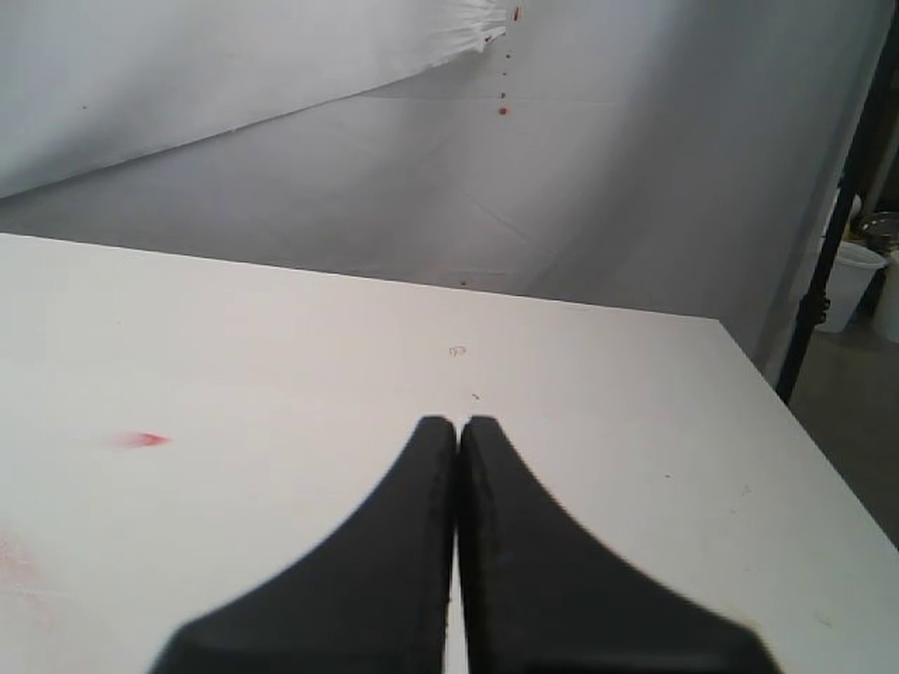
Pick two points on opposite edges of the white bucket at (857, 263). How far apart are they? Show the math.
Actual size ≈ 32.3 cm
Edge pixels: (838, 331), (864, 247)
Size in pixels = sqrt((864 - 838)^2 + (331 - 247)^2) = 88 px
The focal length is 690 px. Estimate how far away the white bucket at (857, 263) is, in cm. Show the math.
Distance = focal length * actual size / size in pixels = 690 * 32.3 / 88 = 253.3 cm
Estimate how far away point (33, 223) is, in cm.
97.1
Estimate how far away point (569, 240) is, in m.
0.998
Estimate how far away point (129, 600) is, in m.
0.332
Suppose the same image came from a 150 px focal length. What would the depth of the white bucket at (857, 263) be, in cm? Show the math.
Distance = focal length * actual size / size in pixels = 150 * 32.3 / 88 = 55.1 cm
